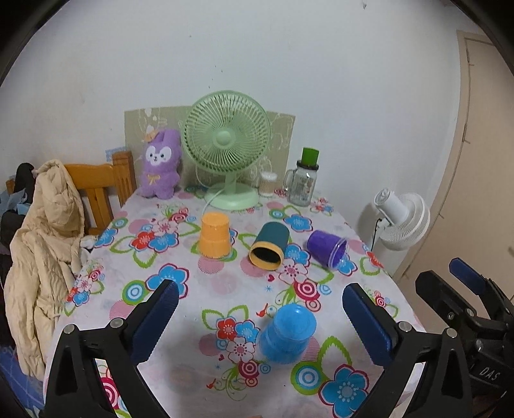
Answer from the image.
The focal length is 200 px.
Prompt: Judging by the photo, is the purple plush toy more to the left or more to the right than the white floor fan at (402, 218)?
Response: Left

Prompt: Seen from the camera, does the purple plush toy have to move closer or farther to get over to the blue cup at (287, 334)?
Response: Closer

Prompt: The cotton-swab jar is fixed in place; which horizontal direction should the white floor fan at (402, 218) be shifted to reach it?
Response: Left

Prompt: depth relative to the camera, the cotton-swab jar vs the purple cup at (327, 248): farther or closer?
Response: Farther

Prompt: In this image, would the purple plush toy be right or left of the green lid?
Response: Left

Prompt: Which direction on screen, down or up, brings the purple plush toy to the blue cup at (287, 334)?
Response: Down

